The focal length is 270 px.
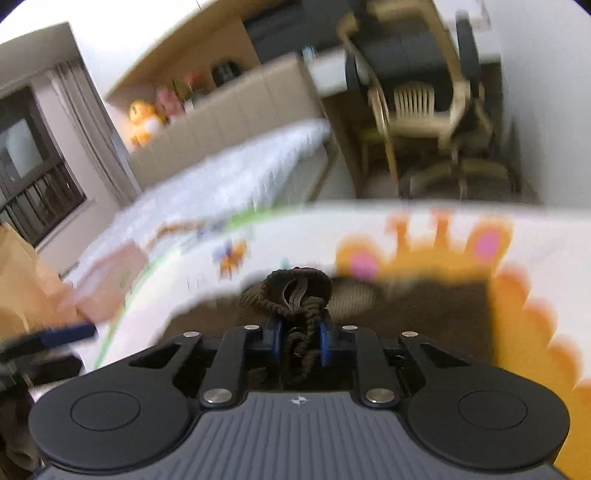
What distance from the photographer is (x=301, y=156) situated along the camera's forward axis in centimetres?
89.8

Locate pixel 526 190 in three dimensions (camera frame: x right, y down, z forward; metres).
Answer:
(1.096, -0.297, 0.983)

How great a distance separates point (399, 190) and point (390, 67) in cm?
60.5

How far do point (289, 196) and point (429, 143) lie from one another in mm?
668

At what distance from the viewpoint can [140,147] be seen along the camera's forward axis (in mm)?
1583

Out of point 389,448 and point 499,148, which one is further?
point 499,148

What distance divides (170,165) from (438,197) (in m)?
1.606

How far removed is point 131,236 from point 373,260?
0.938 meters

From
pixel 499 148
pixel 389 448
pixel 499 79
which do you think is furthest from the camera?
pixel 499 148

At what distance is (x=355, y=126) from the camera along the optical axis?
1.447 metres

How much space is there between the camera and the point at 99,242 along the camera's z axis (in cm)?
117.5

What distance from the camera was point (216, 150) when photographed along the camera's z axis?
1.434 metres

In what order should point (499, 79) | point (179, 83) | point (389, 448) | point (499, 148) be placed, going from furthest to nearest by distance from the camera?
1. point (179, 83)
2. point (499, 148)
3. point (499, 79)
4. point (389, 448)

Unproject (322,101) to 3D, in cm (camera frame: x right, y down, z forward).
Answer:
(10.3, -74.1, 121.8)

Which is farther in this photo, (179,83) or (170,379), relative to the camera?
(179,83)

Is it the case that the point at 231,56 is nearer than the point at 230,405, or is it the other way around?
the point at 230,405

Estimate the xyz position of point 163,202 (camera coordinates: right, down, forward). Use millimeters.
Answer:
(-597, -214, 1074)

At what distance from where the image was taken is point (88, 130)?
1.860m

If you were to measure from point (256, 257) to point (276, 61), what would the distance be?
1.520 metres

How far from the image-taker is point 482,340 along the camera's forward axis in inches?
5.94

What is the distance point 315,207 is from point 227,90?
821mm

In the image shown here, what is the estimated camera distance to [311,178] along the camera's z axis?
100.0 centimetres

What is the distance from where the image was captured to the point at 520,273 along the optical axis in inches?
7.09
